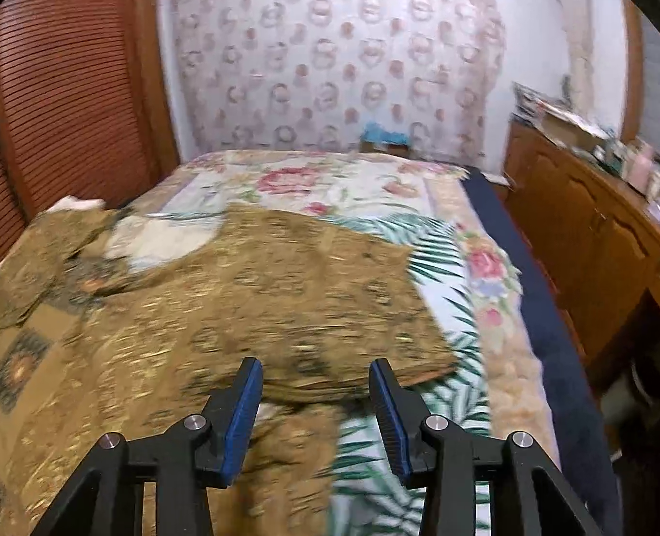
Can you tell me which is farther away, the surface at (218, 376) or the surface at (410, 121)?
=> The surface at (410, 121), by depth.
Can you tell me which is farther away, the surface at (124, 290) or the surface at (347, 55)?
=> The surface at (347, 55), by depth.
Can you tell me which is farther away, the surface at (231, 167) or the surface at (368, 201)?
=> The surface at (231, 167), by depth.
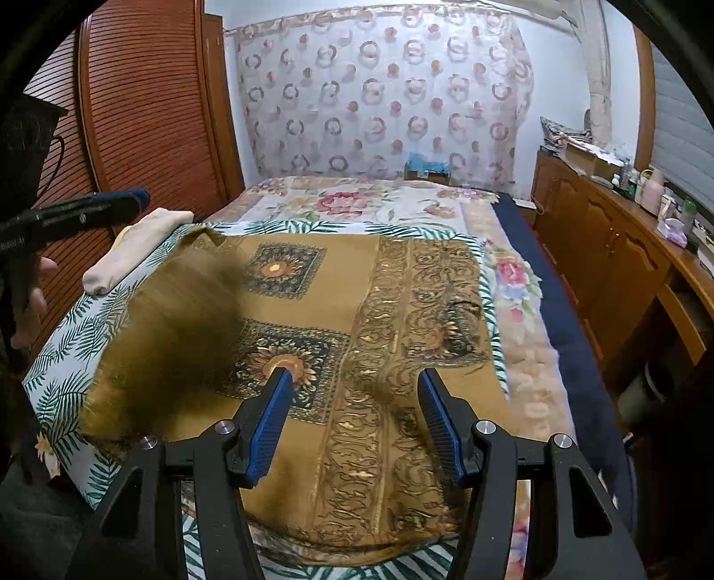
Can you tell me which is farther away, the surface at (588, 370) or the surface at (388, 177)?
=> The surface at (388, 177), by depth.
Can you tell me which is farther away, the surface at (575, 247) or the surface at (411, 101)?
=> The surface at (411, 101), by depth.
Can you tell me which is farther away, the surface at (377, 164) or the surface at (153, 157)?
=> The surface at (377, 164), by depth.
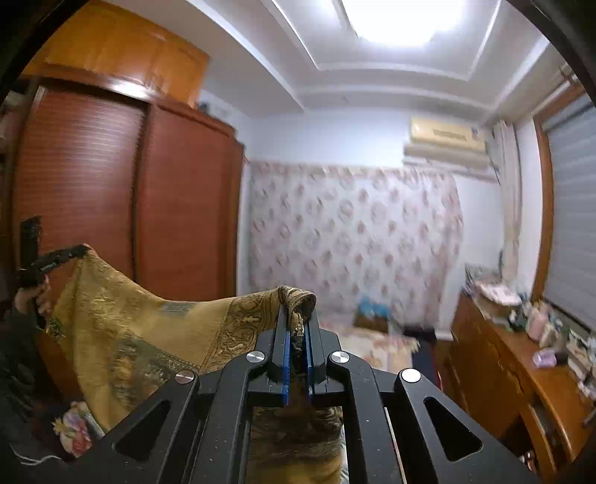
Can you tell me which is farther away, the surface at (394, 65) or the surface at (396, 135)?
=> The surface at (396, 135), by depth.
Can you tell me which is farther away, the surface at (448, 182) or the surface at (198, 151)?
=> The surface at (448, 182), by depth.
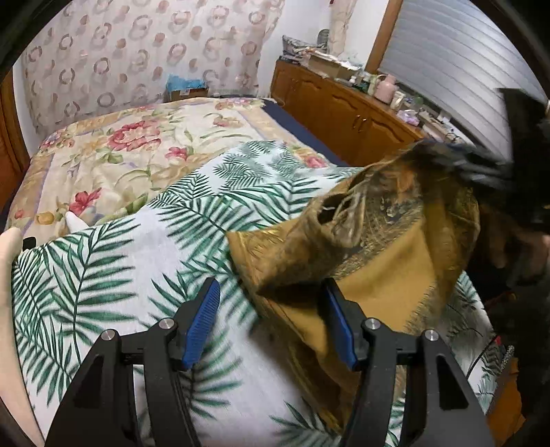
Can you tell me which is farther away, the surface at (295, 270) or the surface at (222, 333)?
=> The surface at (222, 333), by depth.
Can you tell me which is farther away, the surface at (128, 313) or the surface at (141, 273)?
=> The surface at (141, 273), by depth.
